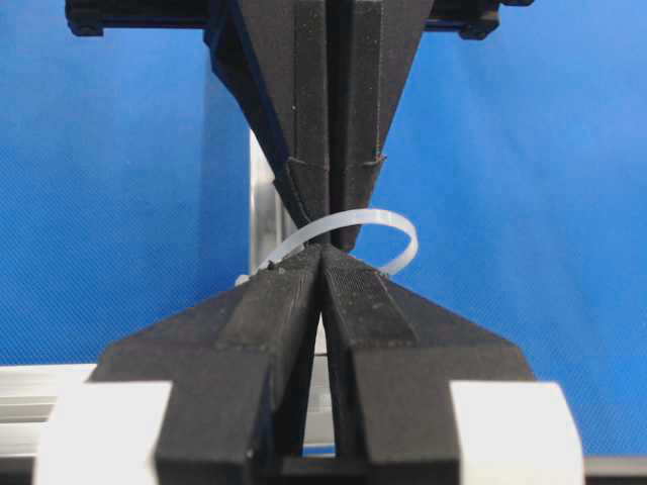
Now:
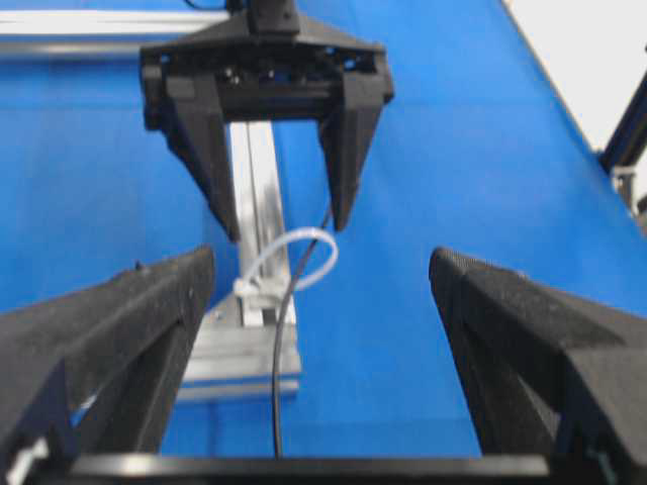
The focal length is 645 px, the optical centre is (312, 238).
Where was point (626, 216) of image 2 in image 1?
out of view
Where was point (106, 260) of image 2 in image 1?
[45, 220]
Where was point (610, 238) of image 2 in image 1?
out of view
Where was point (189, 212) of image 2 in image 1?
[181, 145]
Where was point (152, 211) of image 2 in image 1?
[123, 141]
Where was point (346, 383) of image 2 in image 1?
hidden
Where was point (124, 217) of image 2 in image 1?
[81, 150]
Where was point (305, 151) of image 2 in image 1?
hidden
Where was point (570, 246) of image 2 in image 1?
out of view
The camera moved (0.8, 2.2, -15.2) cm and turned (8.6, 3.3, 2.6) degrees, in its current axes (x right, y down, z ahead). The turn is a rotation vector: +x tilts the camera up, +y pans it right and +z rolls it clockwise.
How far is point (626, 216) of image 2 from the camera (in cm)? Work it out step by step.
In image 1: out of view, so can't triangulate
Estimated depth: about 47.4 cm
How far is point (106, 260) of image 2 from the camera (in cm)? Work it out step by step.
In image 1: (45, 220)
Lens distortion: small
Corrected for the turn = (45, 220) rotated by (-8.6, -3.3, -2.6) degrees = (-1, 332)
Disparity in x = -1 - 106 = -107 px
Pixels from centre = -1 - 312 = -313 px
Depth = (focal length * move right - pixels from centre * move ahead) / disparity = (645 * 0.8 - (-313) * (-15.2)) / (-107) = (516 - 4757.6) / (-107) = -4241.6 / (-107) = 39.6 cm
